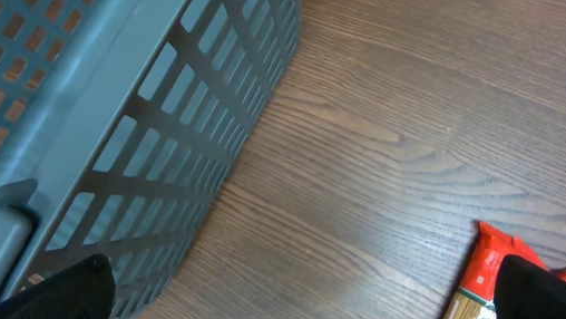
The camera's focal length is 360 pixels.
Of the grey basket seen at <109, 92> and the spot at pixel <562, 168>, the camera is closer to the grey basket seen at <109, 92>.
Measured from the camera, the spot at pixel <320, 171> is 0.377 m away.
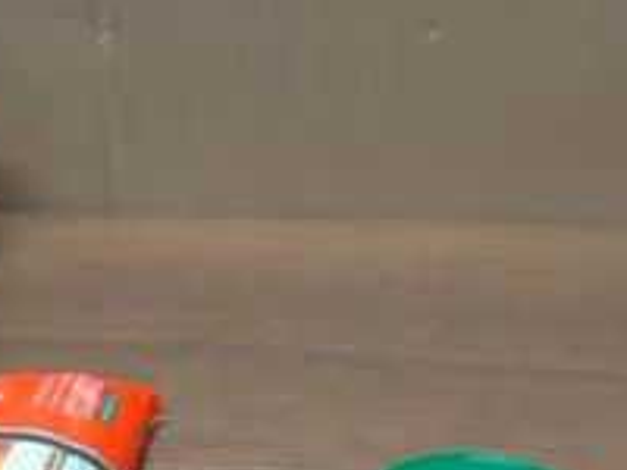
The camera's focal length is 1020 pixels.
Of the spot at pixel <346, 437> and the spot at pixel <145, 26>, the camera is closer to the spot at pixel <346, 437>.
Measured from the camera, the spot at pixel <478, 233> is 0.616 m away.
